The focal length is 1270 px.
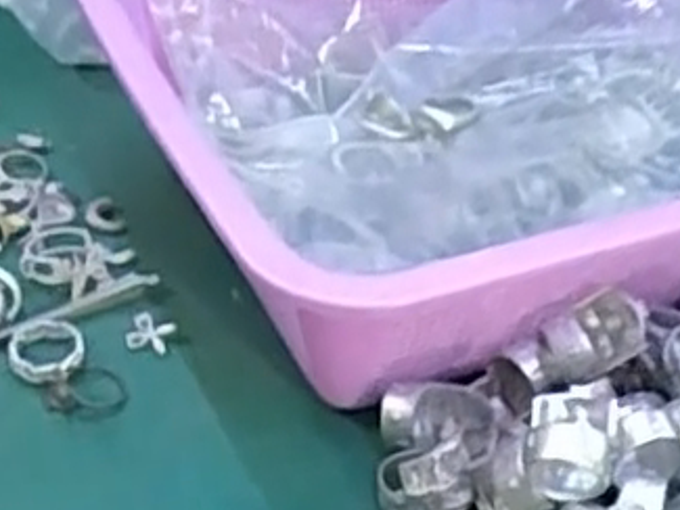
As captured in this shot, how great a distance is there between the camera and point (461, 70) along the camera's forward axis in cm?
50.9

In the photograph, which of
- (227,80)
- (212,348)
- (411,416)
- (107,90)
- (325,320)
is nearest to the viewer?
(325,320)

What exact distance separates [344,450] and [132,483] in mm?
69

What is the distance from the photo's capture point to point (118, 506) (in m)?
0.382

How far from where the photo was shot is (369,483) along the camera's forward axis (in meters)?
0.398

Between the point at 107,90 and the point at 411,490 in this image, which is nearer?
the point at 411,490

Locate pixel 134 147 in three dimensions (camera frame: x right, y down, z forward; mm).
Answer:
(-84, -44, 526)

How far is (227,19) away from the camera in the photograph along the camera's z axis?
1.620 feet

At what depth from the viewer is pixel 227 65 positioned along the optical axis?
1.591 feet

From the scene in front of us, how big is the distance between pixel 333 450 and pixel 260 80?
0.517 feet

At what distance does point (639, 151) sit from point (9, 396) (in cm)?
23.9

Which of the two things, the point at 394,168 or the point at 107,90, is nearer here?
the point at 394,168

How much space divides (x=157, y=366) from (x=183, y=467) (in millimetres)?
46

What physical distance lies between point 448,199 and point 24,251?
6.00 inches

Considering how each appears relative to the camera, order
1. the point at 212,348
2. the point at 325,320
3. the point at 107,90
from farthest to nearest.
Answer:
the point at 107,90
the point at 212,348
the point at 325,320

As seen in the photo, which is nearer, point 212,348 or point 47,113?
point 212,348

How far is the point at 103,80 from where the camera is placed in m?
0.569

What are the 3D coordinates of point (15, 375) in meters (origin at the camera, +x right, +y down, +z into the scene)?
(-0.105, 0.039, 0.418)

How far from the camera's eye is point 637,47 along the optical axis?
493mm

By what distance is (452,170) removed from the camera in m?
0.458

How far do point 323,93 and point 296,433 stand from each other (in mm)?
150

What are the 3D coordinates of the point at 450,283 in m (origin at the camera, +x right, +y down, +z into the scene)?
(0.031, 0.008, 0.348)

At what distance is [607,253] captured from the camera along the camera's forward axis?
1.232 feet
